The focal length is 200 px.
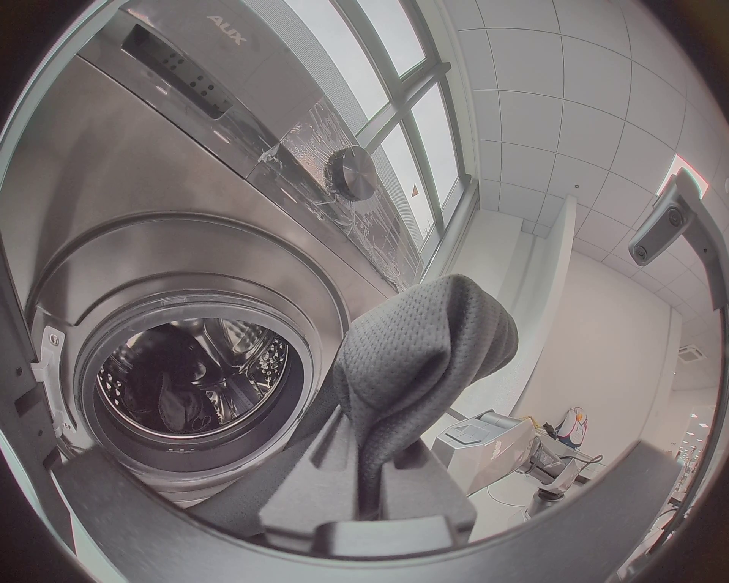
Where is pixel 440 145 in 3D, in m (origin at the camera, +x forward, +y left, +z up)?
(1.643, -0.778, 1.481)

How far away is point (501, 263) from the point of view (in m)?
2.313

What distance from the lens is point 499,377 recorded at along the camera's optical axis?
1956mm

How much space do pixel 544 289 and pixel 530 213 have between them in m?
1.067

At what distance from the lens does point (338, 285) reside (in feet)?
0.825

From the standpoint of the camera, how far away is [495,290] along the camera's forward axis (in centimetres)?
225.2

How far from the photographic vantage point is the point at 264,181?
5.39 inches

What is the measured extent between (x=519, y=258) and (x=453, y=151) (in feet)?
5.538

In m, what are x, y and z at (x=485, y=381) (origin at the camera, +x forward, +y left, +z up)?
(2.037, -1.475, -1.113)

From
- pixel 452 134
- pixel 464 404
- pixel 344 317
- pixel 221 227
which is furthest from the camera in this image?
pixel 464 404

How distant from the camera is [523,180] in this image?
5.761 ft

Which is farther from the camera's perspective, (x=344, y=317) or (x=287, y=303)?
(x=344, y=317)

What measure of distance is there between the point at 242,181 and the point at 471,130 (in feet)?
8.429

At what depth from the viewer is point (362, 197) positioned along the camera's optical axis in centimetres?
19.8

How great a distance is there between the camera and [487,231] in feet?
8.208

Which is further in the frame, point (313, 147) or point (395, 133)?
point (395, 133)

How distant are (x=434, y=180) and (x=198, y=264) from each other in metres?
2.236
